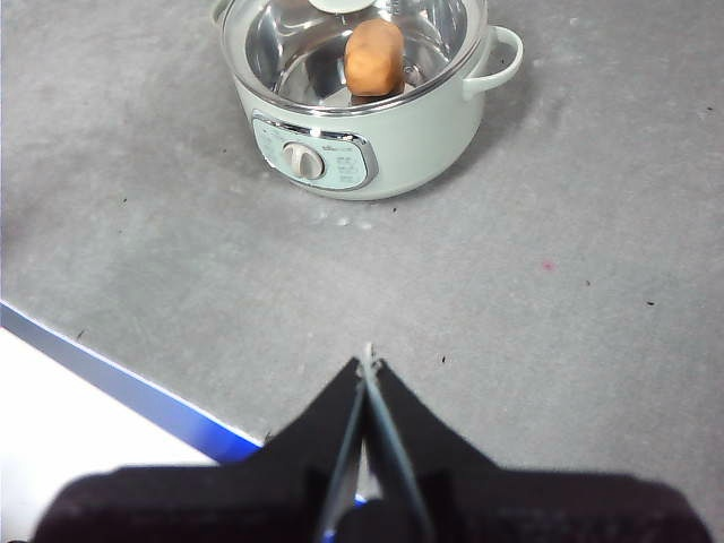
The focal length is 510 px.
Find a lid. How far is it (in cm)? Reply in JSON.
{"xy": [283, 45], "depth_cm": 53.2}
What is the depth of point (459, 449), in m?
0.086
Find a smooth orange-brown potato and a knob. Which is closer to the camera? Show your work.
Smooth orange-brown potato: at (376, 44), depth ≈ 49.2 cm
Knob: at (302, 158), depth ≈ 44.5 cm
Depths: 44.5 < 49.2
Closer: knob
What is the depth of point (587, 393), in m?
0.413
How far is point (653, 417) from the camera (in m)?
0.400
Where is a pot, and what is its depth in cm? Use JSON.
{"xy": [343, 147], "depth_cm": 43.1}
